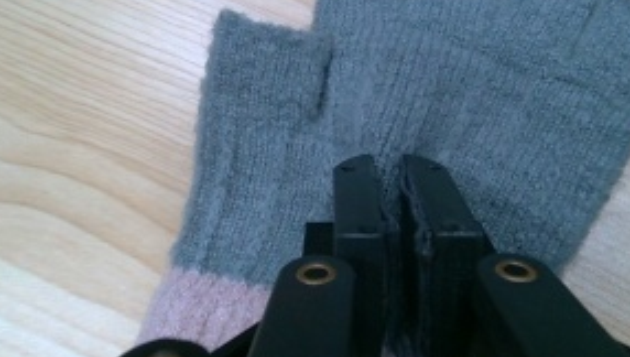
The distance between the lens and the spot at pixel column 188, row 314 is 12.3 cm.
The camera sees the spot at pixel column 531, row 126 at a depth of 10.8 cm.
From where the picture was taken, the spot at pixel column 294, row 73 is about 11.8 cm away.
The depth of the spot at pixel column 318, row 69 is 11.8 cm.
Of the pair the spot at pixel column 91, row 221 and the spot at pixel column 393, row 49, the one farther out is the spot at pixel column 91, row 221.
